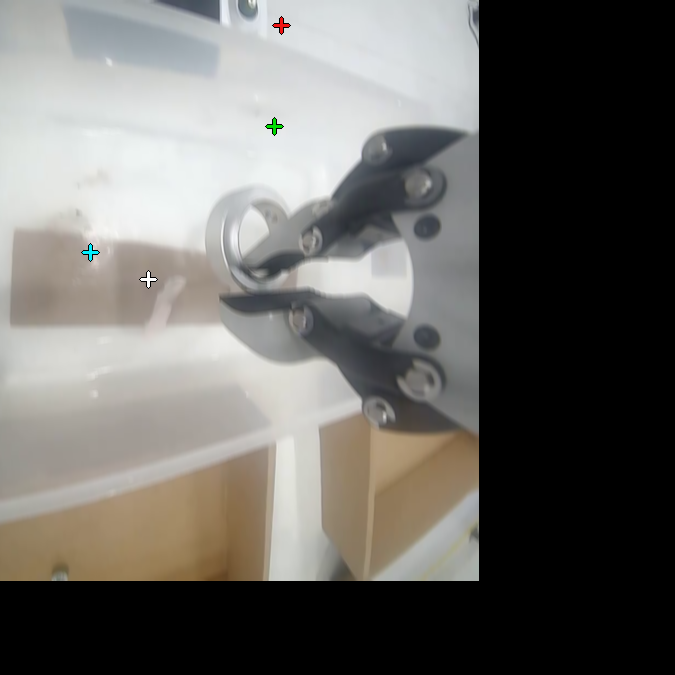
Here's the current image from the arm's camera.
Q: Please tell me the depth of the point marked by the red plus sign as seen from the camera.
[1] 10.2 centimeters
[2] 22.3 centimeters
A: [2]
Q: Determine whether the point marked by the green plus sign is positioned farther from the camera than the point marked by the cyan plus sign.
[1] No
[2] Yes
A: [2]
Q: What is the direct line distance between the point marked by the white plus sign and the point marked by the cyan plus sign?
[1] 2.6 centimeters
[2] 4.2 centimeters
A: [2]
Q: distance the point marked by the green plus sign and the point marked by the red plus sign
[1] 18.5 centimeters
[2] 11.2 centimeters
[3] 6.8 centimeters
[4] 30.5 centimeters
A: [2]
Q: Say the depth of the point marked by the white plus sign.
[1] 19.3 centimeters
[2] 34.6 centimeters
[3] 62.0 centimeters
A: [1]
